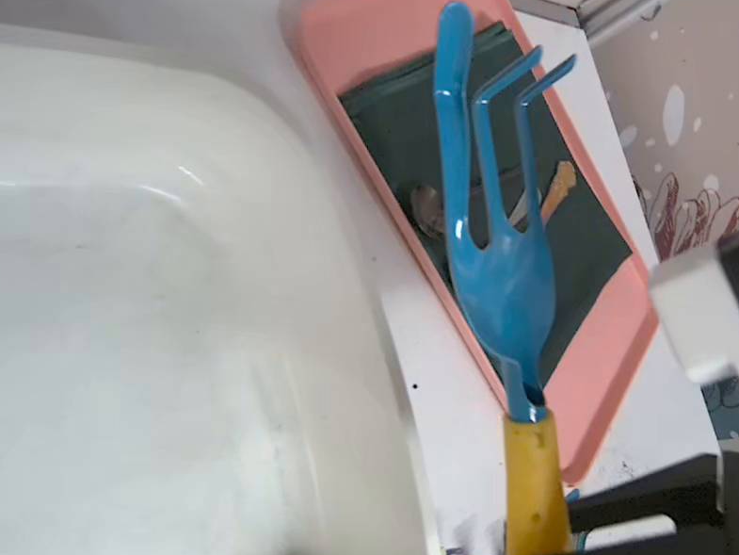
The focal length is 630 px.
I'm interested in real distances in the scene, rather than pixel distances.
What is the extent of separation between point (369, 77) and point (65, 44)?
240mm

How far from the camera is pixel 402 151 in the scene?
0.448 m

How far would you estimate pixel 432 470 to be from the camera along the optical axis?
1.336 feet

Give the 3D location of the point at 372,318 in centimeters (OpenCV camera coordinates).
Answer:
(0.3, 1.7, 30.6)

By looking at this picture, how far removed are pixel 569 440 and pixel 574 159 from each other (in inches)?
10.02

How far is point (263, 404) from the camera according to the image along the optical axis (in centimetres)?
35.0

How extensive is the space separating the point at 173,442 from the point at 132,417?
2.2 cm

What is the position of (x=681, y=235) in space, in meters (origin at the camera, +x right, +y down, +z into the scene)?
(0.383, -0.049, 0.726)

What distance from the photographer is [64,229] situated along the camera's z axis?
315mm

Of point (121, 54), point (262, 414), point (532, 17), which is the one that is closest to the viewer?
point (121, 54)

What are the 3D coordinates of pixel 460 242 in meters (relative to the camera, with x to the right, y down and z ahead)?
(0.029, -0.011, 0.196)

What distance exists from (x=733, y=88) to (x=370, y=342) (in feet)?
1.904

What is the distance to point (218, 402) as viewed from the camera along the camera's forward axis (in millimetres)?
337

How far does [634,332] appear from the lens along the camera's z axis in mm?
593

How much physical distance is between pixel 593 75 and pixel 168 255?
539 millimetres

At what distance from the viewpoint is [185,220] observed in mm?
352

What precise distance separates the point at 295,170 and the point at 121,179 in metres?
0.088

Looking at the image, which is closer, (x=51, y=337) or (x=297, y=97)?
(x=51, y=337)

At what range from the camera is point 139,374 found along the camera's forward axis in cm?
31.8

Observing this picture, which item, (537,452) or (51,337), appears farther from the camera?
(51,337)

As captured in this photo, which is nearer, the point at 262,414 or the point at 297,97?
the point at 262,414

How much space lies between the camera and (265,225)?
343 millimetres

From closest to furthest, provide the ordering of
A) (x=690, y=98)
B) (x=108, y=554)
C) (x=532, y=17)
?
(x=108, y=554) → (x=532, y=17) → (x=690, y=98)
